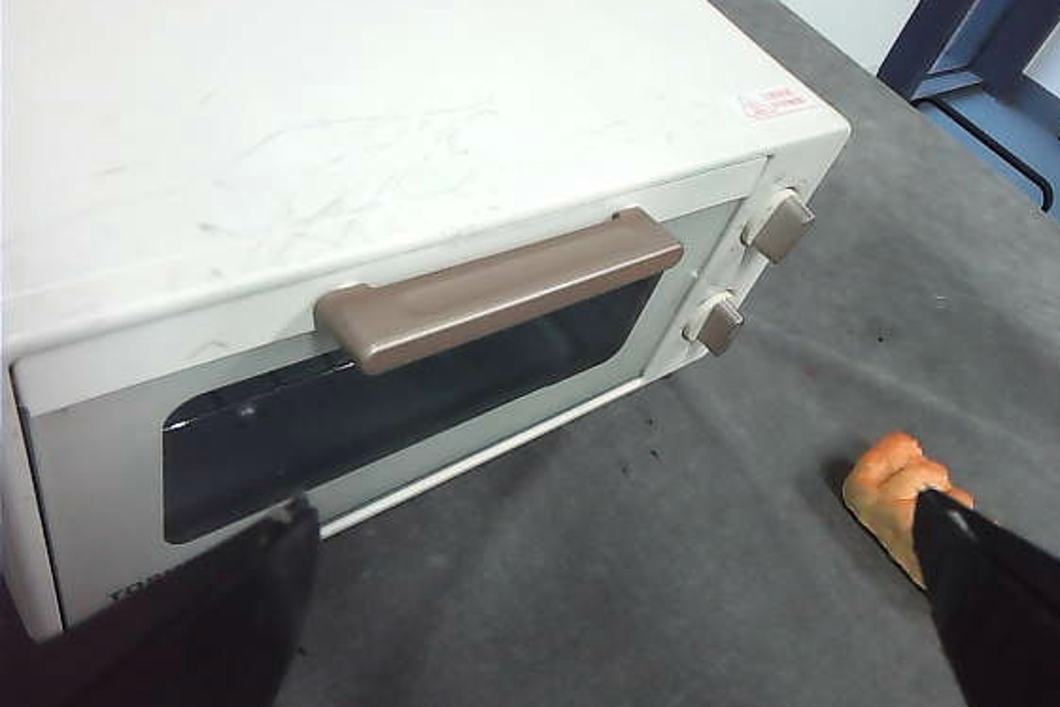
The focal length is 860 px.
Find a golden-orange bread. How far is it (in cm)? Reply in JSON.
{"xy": [898, 494], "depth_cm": 49.7}
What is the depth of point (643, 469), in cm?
49.1
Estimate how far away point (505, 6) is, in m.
0.377
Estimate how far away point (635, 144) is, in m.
0.334
